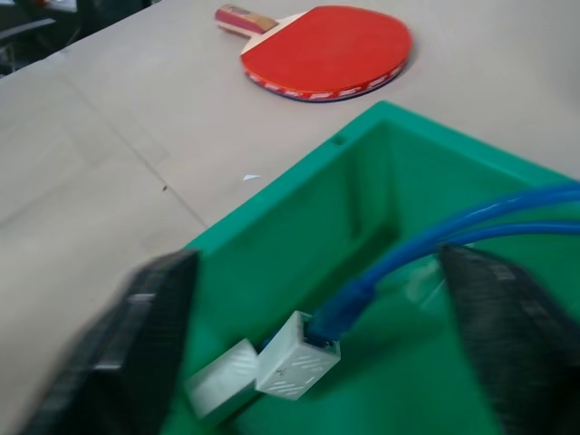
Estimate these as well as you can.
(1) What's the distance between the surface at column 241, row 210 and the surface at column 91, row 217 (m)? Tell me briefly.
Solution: Approximately 0.181 m.
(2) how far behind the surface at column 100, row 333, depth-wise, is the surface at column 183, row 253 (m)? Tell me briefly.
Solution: The surface at column 183, row 253 is farther by 0.031 m.
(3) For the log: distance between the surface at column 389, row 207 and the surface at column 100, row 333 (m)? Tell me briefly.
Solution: About 0.156 m, straight-line.
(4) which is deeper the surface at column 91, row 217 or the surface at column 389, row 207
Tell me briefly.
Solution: The surface at column 91, row 217 is more distant.
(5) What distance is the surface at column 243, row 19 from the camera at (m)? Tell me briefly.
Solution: Roughly 0.402 m from the viewpoint.
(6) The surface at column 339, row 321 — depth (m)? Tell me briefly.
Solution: The depth is 0.126 m.
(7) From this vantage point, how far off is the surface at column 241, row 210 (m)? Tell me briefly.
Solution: Approximately 0.143 m.
